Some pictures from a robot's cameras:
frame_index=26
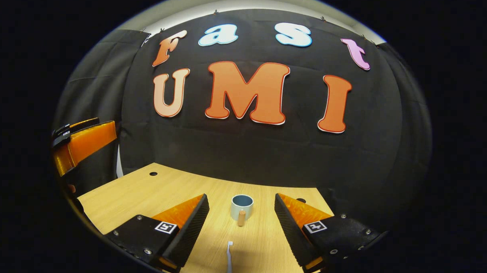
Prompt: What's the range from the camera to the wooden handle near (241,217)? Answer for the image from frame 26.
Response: 12 inches

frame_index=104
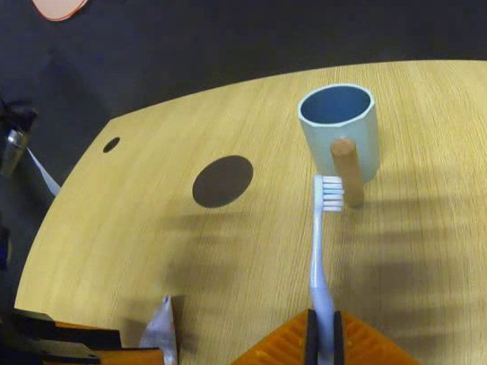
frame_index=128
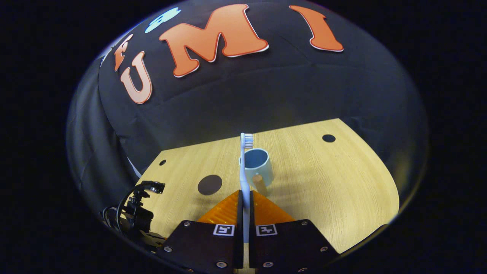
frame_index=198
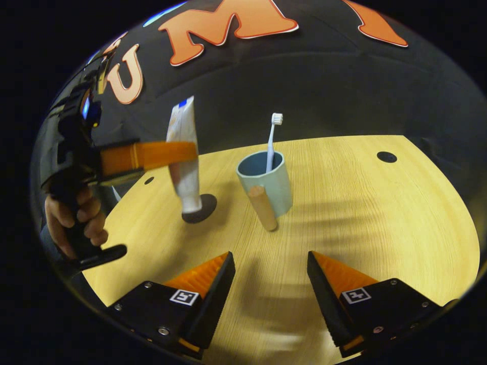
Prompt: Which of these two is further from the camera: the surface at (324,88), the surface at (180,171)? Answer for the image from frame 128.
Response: The surface at (180,171)

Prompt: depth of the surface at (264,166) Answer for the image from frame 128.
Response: 10 inches

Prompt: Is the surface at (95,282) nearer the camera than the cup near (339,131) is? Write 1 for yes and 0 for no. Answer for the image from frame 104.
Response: 0

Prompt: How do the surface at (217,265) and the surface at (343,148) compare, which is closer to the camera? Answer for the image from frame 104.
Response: The surface at (343,148)

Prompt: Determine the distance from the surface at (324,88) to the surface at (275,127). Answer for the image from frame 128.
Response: 11 inches

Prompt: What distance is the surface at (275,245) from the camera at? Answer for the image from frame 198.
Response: 9 inches

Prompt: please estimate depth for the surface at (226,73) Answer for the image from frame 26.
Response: 19 inches

